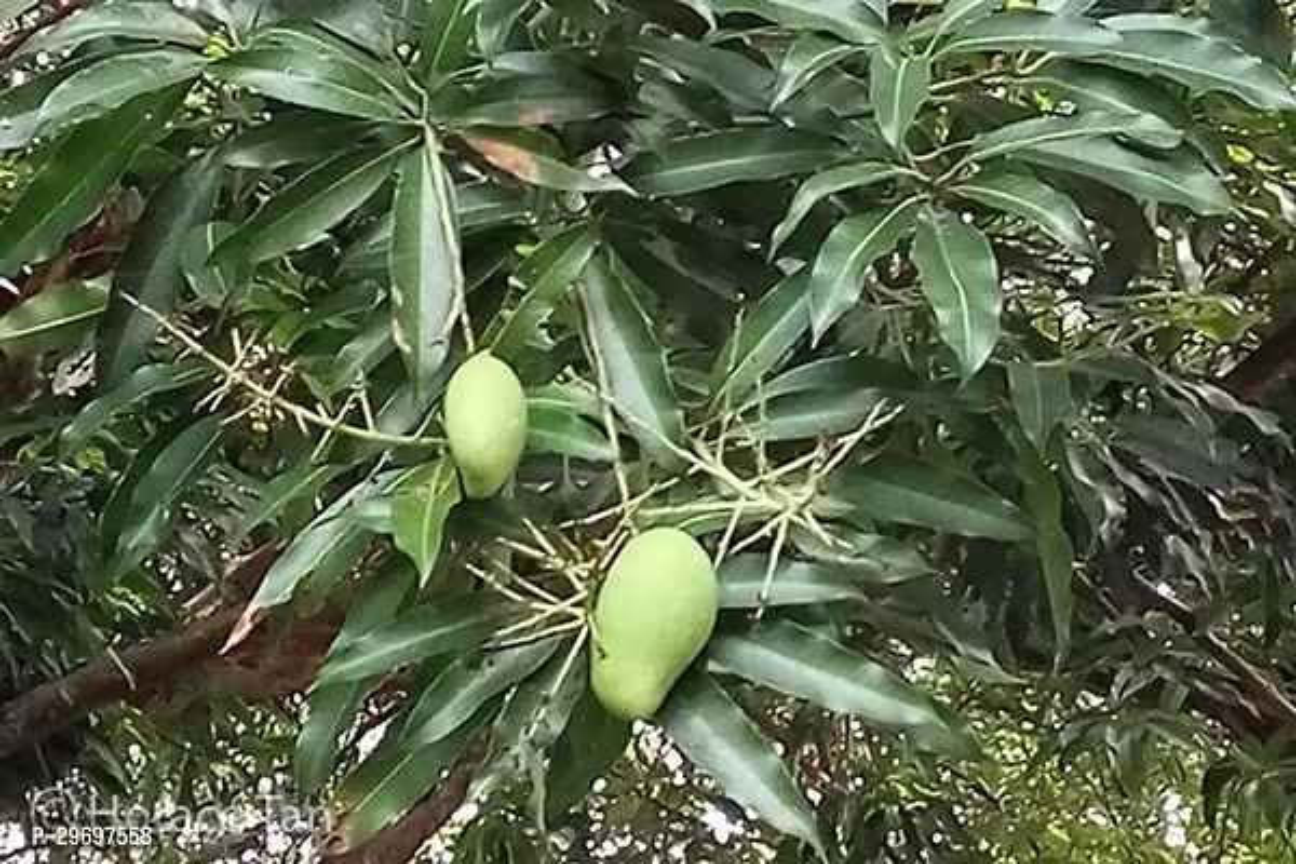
1. Is the breadth of the unripe mango @ column 651, row 621 smaller than 3 centimetres?
Nope
2. What is the maximum extent of the green leaf @ column 424, row 264? Write numbers in words.
Seventeen centimetres
3. Compute the real length of the unripe mango @ column 651, row 621. Write numbers in words.
Twelve centimetres
4. Width across the green leaf @ column 424, row 264, please. Write numbers in words.
Four centimetres
5. How far does the camera sit from the green leaf @ column 424, row 264? Write numbers in words.
One hundred eighty-nine centimetres
